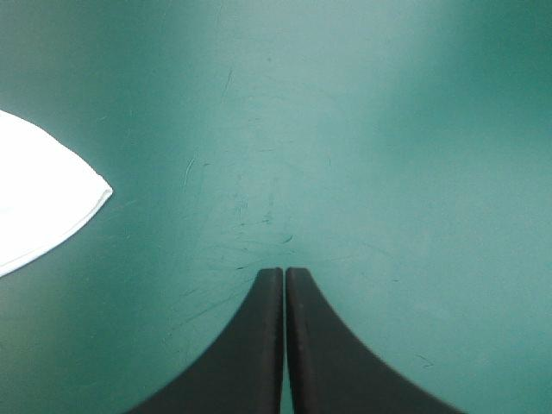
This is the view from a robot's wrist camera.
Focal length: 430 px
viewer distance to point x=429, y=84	0.364m
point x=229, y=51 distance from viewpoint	0.371m
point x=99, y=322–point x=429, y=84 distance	0.328m
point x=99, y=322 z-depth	0.329m
